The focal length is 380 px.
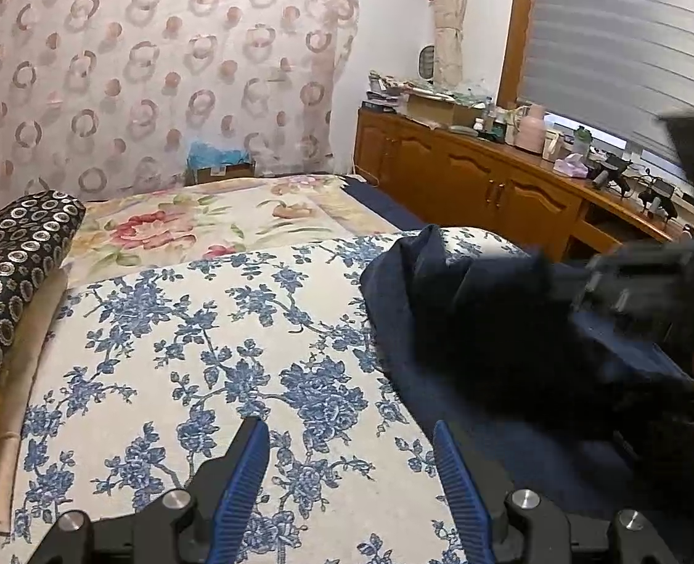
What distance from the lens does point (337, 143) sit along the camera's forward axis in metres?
2.260

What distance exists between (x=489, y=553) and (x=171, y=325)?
266mm

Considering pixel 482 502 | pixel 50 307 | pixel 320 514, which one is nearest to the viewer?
pixel 482 502

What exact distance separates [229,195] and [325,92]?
1.105 m

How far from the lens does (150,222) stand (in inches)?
42.11

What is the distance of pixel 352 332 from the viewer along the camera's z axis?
282 mm

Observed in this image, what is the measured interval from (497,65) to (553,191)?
98.5 cm

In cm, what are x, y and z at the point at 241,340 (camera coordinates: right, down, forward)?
(-7.6, 4.1, 26.1)

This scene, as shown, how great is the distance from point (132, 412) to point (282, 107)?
207.0 centimetres

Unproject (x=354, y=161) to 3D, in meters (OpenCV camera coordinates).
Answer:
(0.048, -0.792, 2.389)

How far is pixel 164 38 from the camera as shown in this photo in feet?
4.774

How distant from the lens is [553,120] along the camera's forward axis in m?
1.585

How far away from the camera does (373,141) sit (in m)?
2.169

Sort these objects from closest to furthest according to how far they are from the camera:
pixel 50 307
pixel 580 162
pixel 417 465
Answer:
1. pixel 417 465
2. pixel 50 307
3. pixel 580 162

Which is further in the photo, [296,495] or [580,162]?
[580,162]

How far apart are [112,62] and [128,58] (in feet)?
0.277

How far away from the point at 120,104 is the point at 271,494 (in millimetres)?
2027

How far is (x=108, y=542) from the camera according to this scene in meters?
0.055

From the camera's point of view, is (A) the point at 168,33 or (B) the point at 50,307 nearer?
(B) the point at 50,307

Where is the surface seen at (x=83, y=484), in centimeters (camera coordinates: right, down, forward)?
(-14.4, 10.3, 14.5)

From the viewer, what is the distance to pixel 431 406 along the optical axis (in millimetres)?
219

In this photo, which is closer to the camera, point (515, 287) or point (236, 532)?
point (236, 532)

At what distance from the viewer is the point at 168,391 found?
0.695 ft
